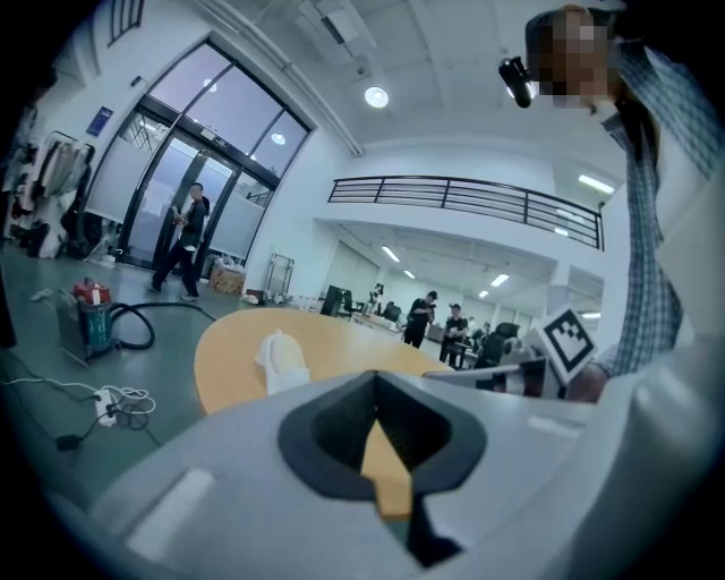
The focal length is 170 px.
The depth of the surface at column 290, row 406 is 6.2 cm.
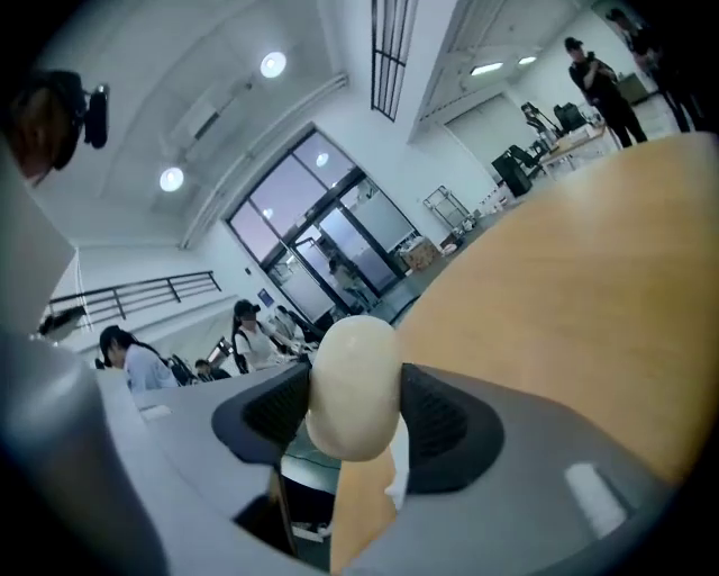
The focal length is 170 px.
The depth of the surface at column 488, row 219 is 252.3 cm.
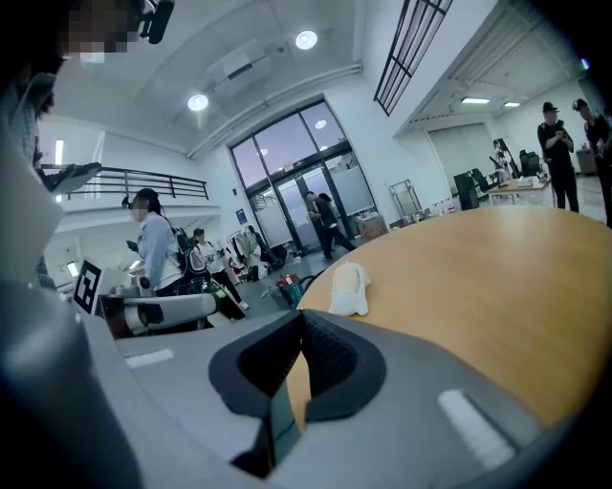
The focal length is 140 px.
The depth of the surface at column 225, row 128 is 308.6 cm.
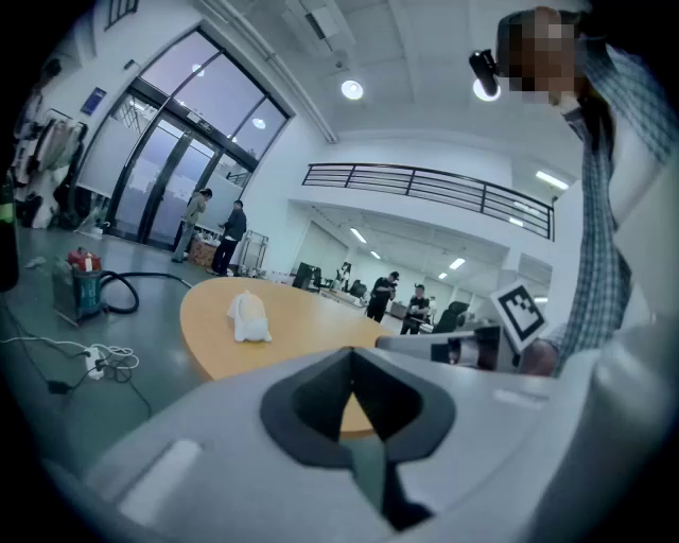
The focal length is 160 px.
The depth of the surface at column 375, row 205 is 287.6 cm.
